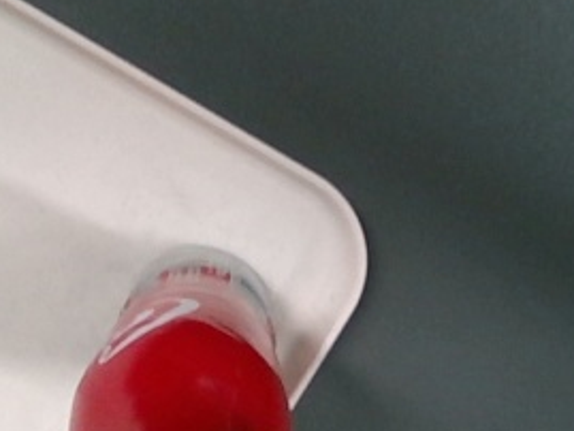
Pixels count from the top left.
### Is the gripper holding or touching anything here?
No gripper fingers are visible, so I can't tell whether it is holding or touching anything.

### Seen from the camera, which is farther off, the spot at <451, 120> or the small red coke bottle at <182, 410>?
the spot at <451, 120>

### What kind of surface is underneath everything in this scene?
A plain, dark grey-green surface.

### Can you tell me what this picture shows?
A bottle with a red cap and white lettering is seen from above near the rounded corner of a white tray, which rests on a dark grey-green surface.

